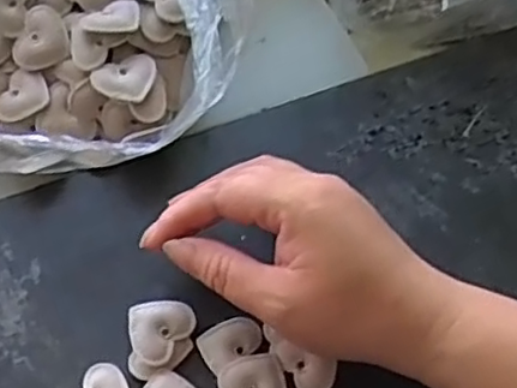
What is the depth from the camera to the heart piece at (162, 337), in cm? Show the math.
Edge pixels: (127, 326), (196, 326)
Physical size parallel to the image plane ≈ 3.3 cm
Size in the image = 196 - 127 = 69 px
Focal length ≈ 770 px
Depth = focal length · physical size / size in the image = 770 · 3.3 / 69 = 36.8 cm
